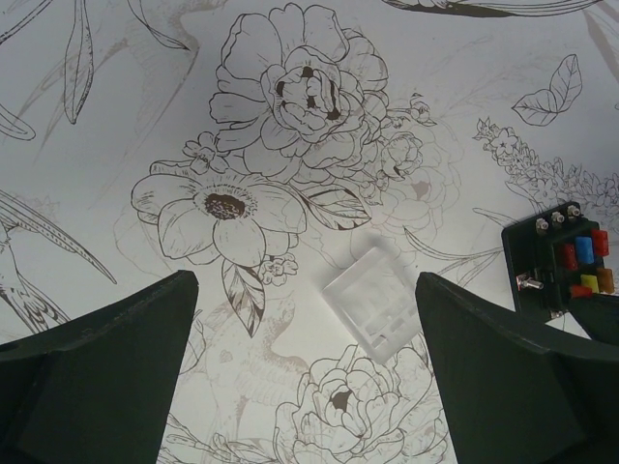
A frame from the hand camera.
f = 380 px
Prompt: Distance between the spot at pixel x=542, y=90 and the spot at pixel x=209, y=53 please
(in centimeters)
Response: about 23.1 centimeters

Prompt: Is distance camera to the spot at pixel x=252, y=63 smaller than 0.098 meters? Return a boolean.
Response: false

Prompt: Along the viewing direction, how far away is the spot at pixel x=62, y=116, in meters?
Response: about 0.193 meters

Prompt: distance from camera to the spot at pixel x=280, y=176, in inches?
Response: about 9.0 inches

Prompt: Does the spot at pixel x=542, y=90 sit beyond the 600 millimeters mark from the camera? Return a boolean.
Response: false

